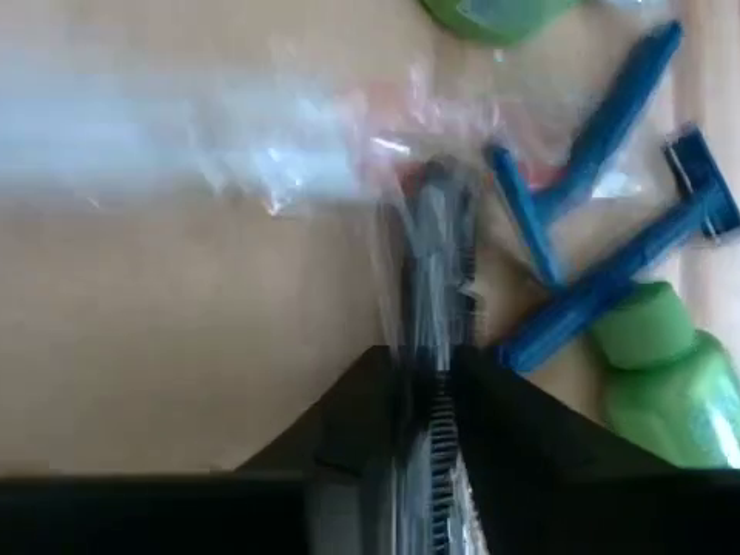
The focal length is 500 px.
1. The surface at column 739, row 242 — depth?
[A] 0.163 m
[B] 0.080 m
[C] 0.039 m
[A] 0.163 m
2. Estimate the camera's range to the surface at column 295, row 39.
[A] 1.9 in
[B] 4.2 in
[B] 4.2 in
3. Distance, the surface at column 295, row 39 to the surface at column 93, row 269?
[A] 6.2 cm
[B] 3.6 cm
[A] 6.2 cm
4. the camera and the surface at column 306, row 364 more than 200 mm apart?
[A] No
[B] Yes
[A] No
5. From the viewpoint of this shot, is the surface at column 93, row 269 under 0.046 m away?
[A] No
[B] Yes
[A] No
